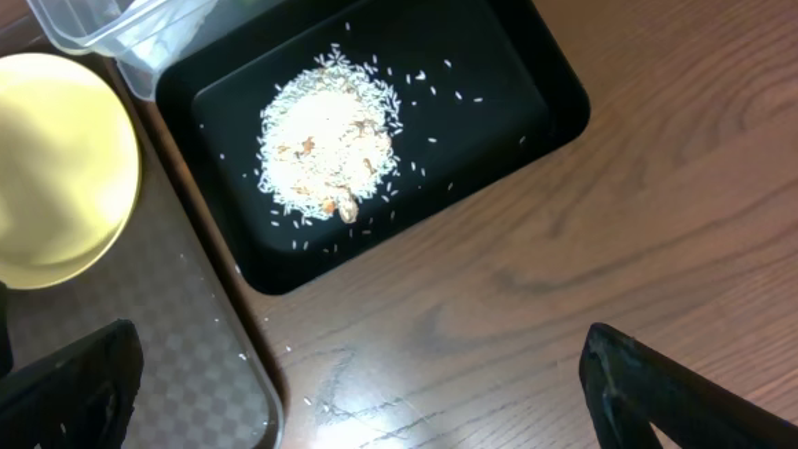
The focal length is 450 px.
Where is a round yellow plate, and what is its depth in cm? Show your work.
Location: (30, 150)
Edge pixels: (29, 54), (29, 288)
Size in the image = 288 − 54 = 234 px
True size ≈ 18.6 cm
Depth = focal length × true size / size in the image = 450 × 18.6 / 234 = 35.8 cm
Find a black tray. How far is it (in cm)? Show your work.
Location: (434, 7)
Edge pixels: (201, 191), (535, 12)
Size in the image = √((535 − 201)² + (191 − 12)²) = 379 px
True size ≈ 27.8 cm
Depth = focal length × true size / size in the image = 450 × 27.8 / 379 = 33.0 cm
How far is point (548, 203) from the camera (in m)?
0.34
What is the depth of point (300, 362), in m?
0.35
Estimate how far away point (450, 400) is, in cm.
34.0
